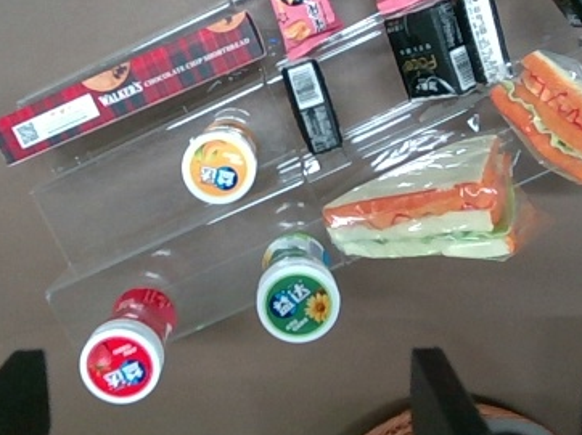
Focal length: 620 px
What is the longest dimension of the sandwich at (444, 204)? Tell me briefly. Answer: About 120 mm, I think.
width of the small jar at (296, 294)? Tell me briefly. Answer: 53 mm wide.
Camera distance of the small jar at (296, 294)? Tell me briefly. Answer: Roughly 406 mm.
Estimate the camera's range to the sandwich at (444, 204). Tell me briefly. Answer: The camera is 396 mm from the sandwich at (444, 204).
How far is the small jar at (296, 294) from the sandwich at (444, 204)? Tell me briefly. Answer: It's about 112 mm.
